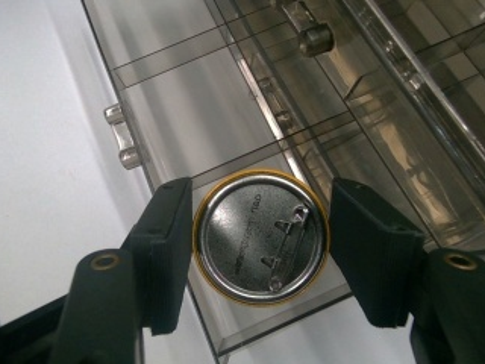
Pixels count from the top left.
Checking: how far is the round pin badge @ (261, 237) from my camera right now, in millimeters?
Around 86 millimeters.
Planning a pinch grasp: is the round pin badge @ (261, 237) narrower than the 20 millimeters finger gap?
No.
